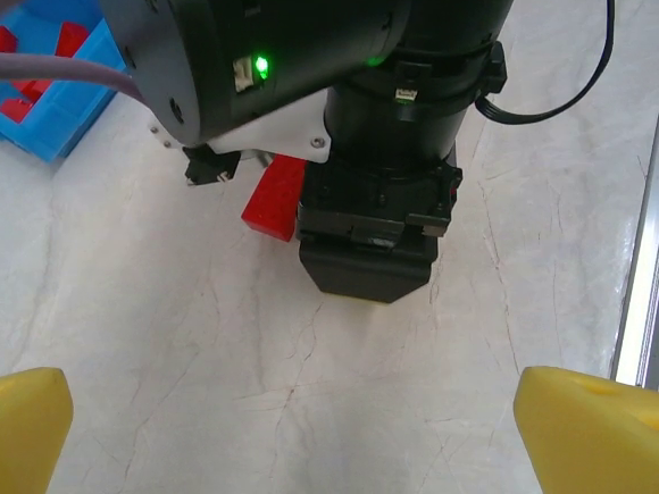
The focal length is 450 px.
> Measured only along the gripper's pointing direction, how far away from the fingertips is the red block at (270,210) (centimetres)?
around 19.6 centimetres
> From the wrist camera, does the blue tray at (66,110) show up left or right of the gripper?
left
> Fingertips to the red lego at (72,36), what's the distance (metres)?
around 0.434 metres
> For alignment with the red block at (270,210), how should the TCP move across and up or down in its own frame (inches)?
0.5 inches left, 1.9 inches down
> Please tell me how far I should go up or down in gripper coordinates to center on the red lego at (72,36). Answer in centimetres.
4.7 centimetres up
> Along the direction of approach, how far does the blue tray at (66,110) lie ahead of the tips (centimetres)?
around 29.4 centimetres
